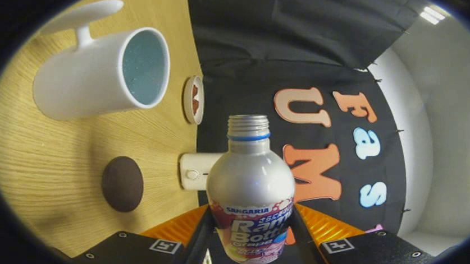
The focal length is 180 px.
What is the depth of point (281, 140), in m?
0.813
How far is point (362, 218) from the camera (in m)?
0.736
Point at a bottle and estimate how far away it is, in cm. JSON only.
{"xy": [251, 180], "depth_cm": 10.5}
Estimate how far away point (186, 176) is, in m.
0.471
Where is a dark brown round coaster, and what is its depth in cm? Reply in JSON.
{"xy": [121, 183], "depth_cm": 19.8}
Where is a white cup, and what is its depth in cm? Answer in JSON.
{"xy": [106, 76], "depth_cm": 5.1}
